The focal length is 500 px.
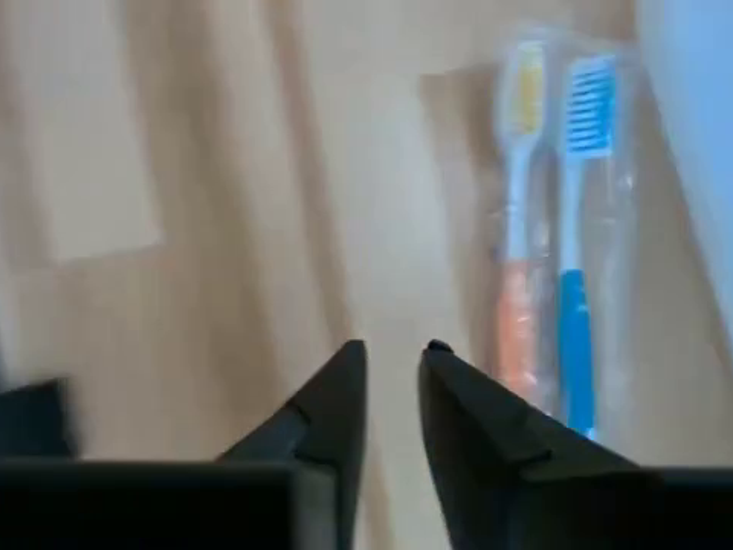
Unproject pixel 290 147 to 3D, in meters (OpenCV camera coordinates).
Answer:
(-0.023, -0.039, 0.152)

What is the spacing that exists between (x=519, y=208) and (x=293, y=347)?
84 mm

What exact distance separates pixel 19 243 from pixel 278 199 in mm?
77

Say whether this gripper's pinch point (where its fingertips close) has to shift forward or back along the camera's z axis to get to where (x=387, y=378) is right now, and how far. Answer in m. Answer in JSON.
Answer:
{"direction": "forward", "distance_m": 0.047}

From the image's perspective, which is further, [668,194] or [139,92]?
[668,194]

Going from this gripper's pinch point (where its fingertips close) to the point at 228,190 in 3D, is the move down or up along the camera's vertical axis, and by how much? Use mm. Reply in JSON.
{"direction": "up", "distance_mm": 45}

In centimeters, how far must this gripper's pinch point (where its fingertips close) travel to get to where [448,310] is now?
5.4

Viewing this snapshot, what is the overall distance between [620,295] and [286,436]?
5.52 inches

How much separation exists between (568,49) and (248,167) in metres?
0.111

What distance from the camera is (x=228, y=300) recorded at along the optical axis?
0.149 m

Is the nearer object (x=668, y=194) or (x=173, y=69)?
(x=173, y=69)

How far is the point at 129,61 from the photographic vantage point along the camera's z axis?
5.71 inches

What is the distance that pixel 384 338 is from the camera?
0.156m

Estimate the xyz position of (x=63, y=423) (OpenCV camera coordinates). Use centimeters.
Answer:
(-9.0, 4.4, 14.2)

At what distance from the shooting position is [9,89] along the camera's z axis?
5.52 inches

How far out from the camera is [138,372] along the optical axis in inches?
5.73

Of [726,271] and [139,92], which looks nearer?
[139,92]

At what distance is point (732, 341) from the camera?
170 mm

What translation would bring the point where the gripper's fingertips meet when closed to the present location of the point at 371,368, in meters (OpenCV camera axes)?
(-0.005, 0.010, 0.046)

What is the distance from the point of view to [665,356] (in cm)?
16.9

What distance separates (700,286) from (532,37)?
0.100 meters

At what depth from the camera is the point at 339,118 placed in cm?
15.4

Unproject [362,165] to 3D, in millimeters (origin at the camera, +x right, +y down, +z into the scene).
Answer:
(-1, -34, 155)

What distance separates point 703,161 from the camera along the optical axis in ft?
0.538

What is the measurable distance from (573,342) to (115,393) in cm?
14.2
